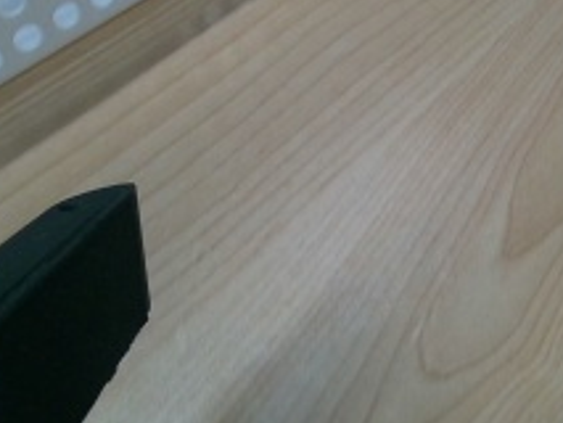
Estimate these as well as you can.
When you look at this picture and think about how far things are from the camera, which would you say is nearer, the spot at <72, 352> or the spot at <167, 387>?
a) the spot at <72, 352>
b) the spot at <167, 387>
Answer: a) the spot at <72, 352>
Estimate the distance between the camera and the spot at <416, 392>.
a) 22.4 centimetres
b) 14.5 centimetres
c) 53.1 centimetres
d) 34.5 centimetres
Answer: b) 14.5 centimetres
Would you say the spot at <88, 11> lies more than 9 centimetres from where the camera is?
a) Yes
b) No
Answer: a) Yes
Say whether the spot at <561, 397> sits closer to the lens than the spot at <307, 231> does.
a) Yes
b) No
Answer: a) Yes
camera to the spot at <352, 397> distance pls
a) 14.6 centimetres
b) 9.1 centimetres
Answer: a) 14.6 centimetres
